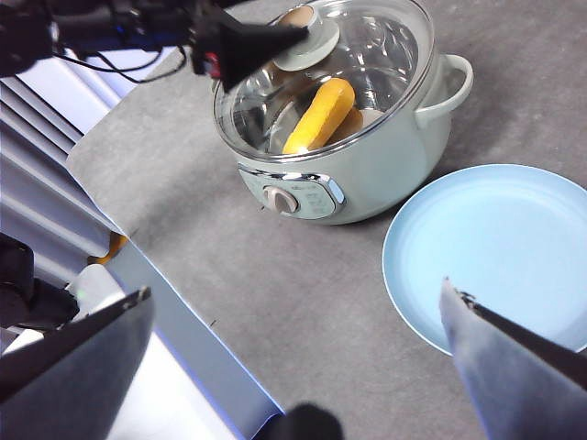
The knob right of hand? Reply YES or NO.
NO.
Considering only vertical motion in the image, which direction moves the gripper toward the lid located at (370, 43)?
Up.
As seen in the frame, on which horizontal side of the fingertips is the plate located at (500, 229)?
Right.
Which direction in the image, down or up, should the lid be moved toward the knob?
Down.
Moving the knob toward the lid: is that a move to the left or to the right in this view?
Right.
